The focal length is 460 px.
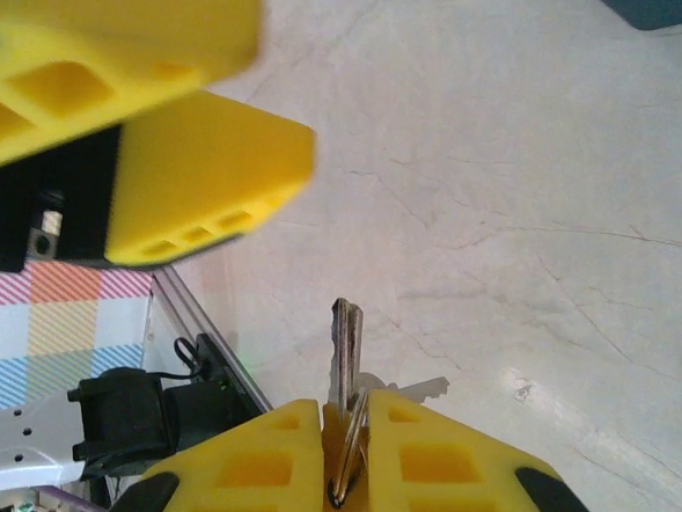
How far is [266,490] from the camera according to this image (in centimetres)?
6.1

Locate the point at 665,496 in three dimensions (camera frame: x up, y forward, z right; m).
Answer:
(-0.094, 0.180, 0.127)

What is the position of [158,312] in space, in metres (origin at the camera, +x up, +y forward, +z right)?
(-0.085, 0.686, -0.277)

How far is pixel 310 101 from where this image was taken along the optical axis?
370 millimetres

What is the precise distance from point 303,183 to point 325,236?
0.768 ft

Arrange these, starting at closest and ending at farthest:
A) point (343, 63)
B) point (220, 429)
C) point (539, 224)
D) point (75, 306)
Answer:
point (539, 224), point (343, 63), point (220, 429), point (75, 306)

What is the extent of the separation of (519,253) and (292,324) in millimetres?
220

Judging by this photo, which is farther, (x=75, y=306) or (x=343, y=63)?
(x=75, y=306)

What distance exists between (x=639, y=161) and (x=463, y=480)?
170 mm

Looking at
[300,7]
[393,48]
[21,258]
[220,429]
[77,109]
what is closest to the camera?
[77,109]

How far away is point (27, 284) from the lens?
609 mm

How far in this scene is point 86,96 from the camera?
64mm

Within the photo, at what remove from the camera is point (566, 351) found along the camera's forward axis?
0.209 meters

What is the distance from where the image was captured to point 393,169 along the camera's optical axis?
0.296m

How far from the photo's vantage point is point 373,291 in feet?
1.023

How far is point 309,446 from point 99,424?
1.224ft

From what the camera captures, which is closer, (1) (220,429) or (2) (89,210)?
(2) (89,210)

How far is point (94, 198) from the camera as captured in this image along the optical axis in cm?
12.4

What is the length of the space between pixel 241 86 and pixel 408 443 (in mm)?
466

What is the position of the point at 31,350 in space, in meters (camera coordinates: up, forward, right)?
(-0.137, 0.650, -0.448)

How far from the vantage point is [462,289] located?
0.835 feet

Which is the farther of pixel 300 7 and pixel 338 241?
pixel 300 7

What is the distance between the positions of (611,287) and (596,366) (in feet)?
0.116
